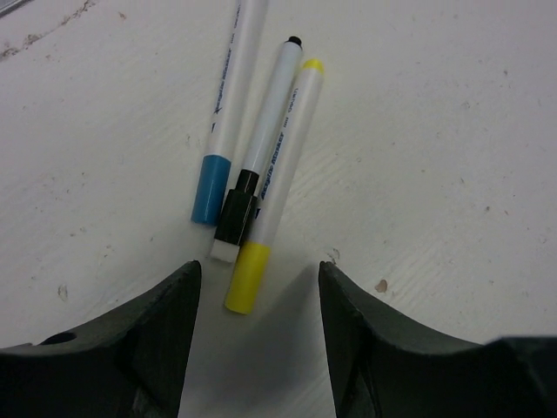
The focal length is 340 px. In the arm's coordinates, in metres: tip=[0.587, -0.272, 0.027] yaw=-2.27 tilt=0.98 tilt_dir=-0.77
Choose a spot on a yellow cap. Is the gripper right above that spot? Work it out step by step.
Yellow cap: pixel (250, 263)
Where the gripper would land: (265, 267)
Offset right in the image ≈ -0.006 m
Offset up in the image ≈ 0.003 m
Image right, in the arm's axes = (cos(yaw), sin(yaw)) = (cos(-2.27), sin(-2.27)) = (-0.644, -0.765)
Image up, in the arm's axes = (-sin(yaw), cos(yaw)) = (0.765, -0.644)
Move = offset right * image right + offset up * image up = -0.006 * (-0.644, -0.765) + 0.003 * (0.765, -0.644) = (0.006, 0.003) m
Goal = tip + move = (0.587, -0.272) + (0.006, 0.003) = (0.593, -0.269) m
Distance to move = sqrt(0.006^2 + 0.003^2) = 0.007 m
Lined up (within 0.02 m)? 0.007 < 0.02, so yes
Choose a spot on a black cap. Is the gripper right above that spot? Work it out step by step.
Black cap: pixel (240, 204)
Where the gripper would land: (265, 267)
Offset right in the image ≈ -0.011 m
Offset up in the image ≈ 0.027 m
Image right, in the arm's axes = (cos(yaw), sin(yaw)) = (cos(-2.27), sin(-2.27)) = (-0.644, -0.765)
Image up, in the arm's axes = (-sin(yaw), cos(yaw)) = (0.765, -0.644)
Move = offset right * image right + offset up * image up = -0.011 * (-0.644, -0.765) + 0.027 * (0.765, -0.644) = (0.028, -0.009) m
Goal = tip + move = (0.587, -0.272) + (0.028, -0.009) = (0.615, -0.281) m
Distance to move = sqrt(0.028^2 + (-0.009)^2) = 0.029 m
Lined up (within 0.02 m)? 0.029 >= 0.02, so no
